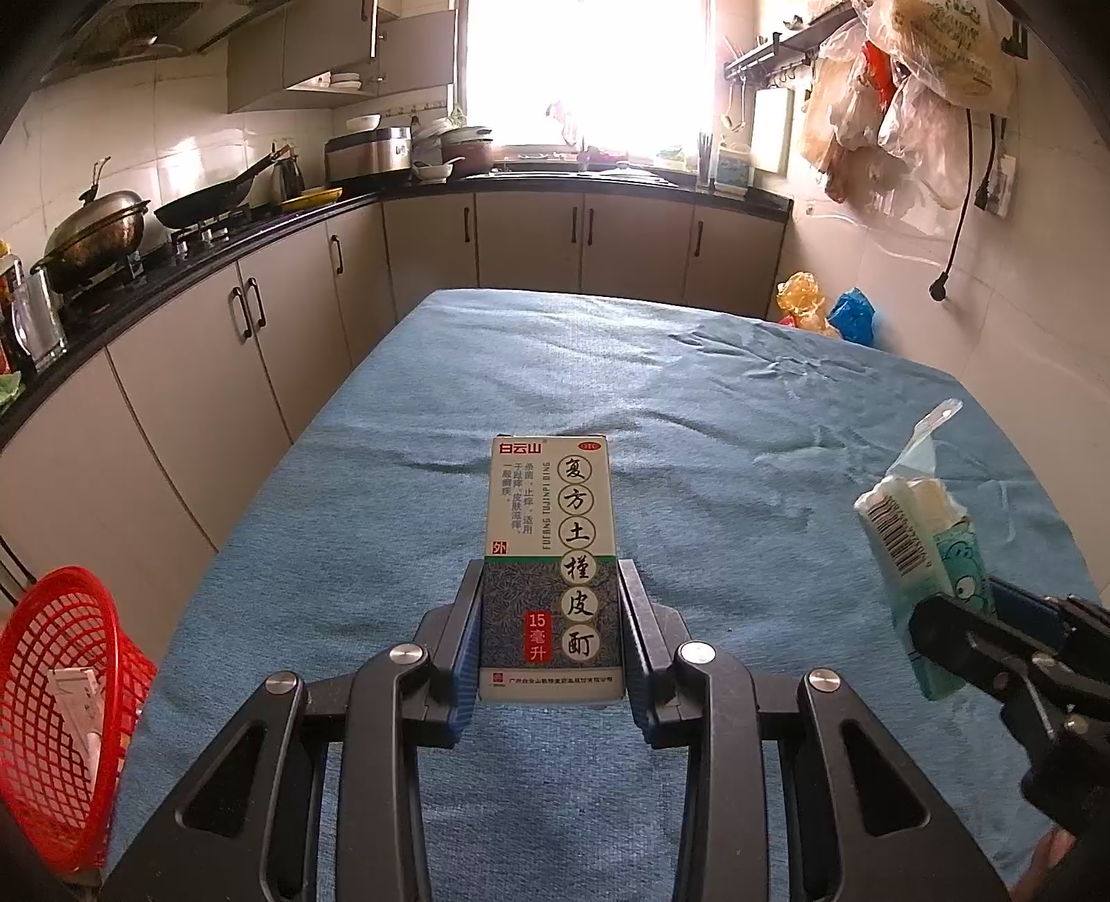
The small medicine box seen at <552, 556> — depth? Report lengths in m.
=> Maybe 0.110 m.
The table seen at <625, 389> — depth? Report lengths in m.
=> Maybe 0.294 m.
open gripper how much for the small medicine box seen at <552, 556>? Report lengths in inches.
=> Around 1.4 in, I'd say.
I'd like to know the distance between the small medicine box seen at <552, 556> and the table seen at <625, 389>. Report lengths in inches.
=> I'd say 8.0 in.
